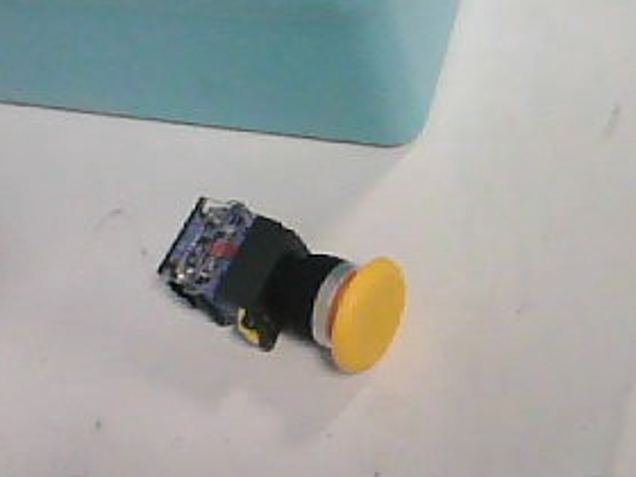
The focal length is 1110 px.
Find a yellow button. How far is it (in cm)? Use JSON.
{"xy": [371, 298], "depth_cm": 33.6}
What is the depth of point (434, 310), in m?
0.364
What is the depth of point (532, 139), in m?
0.381
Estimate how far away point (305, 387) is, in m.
0.366
